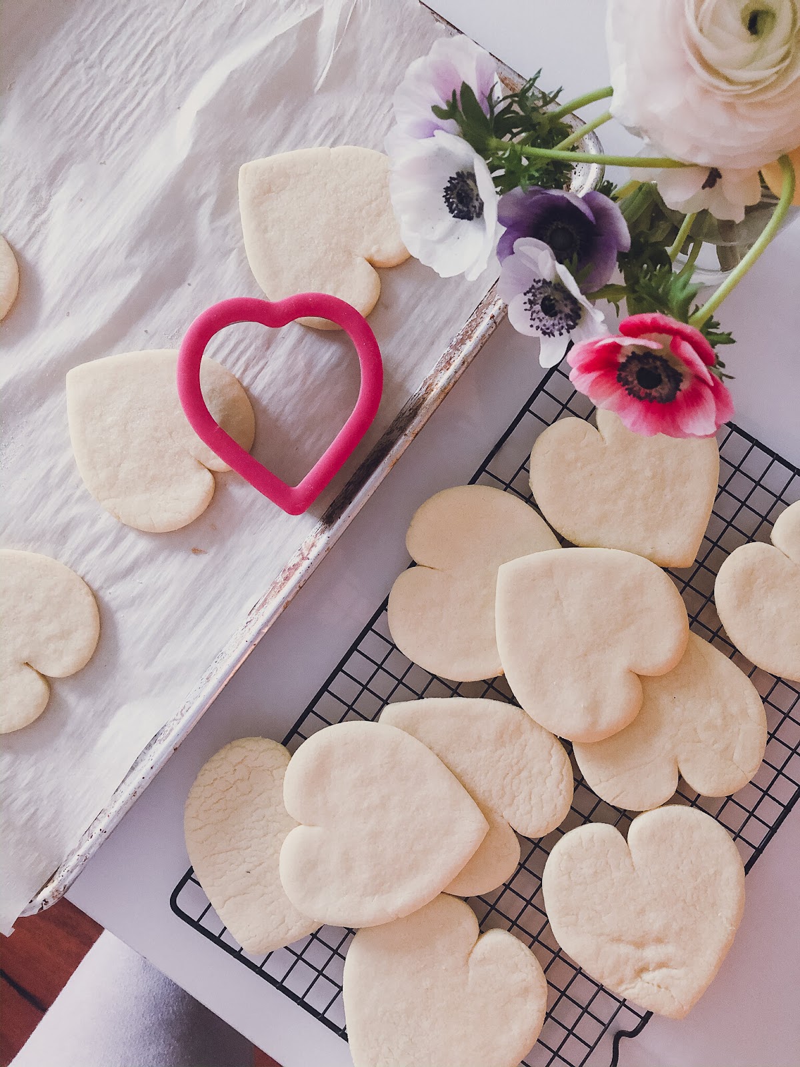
Judging by the image, how wide do you think the pink heart cookie cutter is?
8.3 cm
Does the width of the heart-shaped sugar cookie seen at (647, 904) exceed 20 cm?
no
I want to know how far the heart-shaped sugar cookie seen at (647, 904) is from the camera.
51.1 cm
How long is the cookie with cracked surface seen at (243, 842)?
9.2 cm
How far off is the cookie with cracked surface seen at (243, 842) from whoever took this picture?
52.2 cm
